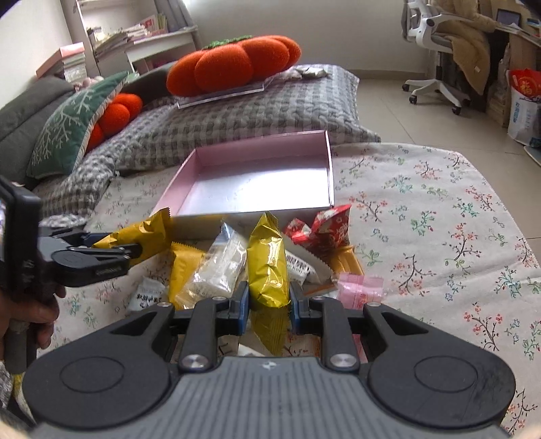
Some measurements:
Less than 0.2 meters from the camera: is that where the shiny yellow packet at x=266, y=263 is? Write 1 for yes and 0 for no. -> 1
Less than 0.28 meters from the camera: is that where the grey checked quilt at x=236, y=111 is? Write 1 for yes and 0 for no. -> 0
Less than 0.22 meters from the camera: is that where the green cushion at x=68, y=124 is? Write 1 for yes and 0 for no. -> 0
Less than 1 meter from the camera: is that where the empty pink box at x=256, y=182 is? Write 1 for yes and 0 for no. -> 1
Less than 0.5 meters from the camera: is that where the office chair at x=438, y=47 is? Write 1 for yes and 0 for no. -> 0
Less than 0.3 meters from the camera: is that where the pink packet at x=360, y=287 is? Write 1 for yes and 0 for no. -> 1
